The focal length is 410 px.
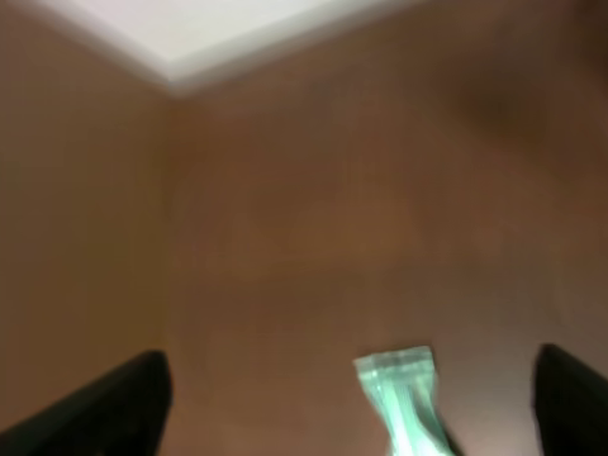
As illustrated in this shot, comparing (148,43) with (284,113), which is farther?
(148,43)

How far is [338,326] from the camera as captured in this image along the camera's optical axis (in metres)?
0.51

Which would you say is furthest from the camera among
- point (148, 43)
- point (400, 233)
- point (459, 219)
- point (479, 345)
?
point (148, 43)

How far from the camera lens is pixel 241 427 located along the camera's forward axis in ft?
1.82

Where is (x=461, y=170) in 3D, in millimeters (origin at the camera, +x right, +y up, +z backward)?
(180, 66, -457)

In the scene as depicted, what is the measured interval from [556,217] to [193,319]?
0.50 metres

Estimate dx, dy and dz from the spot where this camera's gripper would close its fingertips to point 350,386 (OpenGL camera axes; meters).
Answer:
(0.050, -0.155, -0.390)

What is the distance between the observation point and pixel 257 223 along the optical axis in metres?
0.59

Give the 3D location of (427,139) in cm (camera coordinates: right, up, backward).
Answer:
(14.8, 10.5, -48.3)

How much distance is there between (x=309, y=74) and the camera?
1.929ft

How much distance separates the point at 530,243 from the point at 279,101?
39.1 cm

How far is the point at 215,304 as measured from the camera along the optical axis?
60.9 cm

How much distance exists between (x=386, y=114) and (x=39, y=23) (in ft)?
1.50

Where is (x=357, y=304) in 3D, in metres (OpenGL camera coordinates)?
(0.066, -0.093, -0.496)

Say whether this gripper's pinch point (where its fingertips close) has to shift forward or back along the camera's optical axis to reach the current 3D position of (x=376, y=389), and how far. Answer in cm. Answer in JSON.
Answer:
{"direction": "forward", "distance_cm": 34.8}

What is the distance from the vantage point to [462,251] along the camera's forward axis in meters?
0.44

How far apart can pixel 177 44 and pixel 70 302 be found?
0.40m

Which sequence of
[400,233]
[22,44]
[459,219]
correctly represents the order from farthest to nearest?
1. [22,44]
2. [400,233]
3. [459,219]

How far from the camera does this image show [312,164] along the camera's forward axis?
56.2cm

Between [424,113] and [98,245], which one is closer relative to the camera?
[424,113]

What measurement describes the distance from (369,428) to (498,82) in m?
0.42

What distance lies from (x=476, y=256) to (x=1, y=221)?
1.750 feet

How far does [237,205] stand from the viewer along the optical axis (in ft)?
2.03

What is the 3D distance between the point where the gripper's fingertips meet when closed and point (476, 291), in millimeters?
381

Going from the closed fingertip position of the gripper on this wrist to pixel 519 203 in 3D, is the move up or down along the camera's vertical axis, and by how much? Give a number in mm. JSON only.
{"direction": "up", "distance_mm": 60}

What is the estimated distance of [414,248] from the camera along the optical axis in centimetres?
47.1

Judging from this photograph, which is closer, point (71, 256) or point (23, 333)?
point (23, 333)
